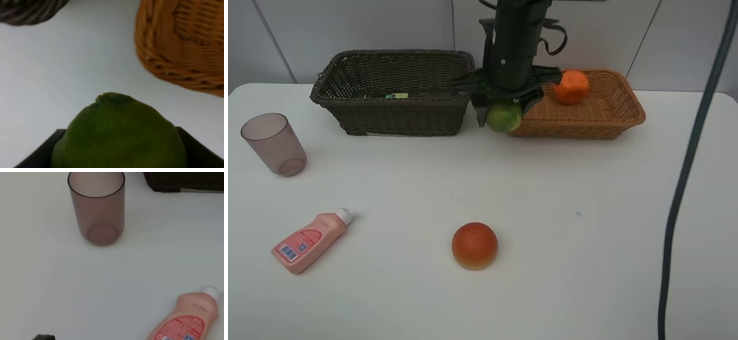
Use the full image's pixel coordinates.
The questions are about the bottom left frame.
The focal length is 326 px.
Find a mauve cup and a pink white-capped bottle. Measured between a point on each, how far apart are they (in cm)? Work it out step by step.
Mauve cup: pixel (96, 202), depth: about 38.5 cm
Pink white-capped bottle: pixel (184, 332), depth: about 36.2 cm
Offset in the image plane: about 17.8 cm
Depth offset = 38.5 - 36.2 = 2.3 cm
Total distance = sqrt(offset in the image plane^2 + depth offset^2) = sqrt(17.8^2 + 2.3^2) = 17.9 cm
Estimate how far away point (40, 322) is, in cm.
39.4
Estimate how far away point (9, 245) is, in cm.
45.7
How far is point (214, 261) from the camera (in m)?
0.459
